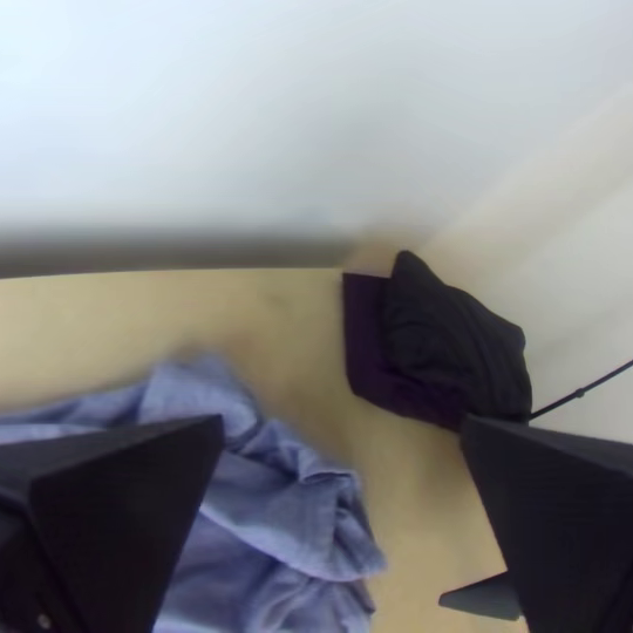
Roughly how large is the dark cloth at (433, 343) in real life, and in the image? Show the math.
Actual span ≈ 20.6 cm
Edges: (424, 264), (444, 427)
Apparent span = √((444 − 424)² + (427 − 264)²) = 164 px
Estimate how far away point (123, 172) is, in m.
0.344
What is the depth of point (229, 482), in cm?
26.4
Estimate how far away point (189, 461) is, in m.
0.086
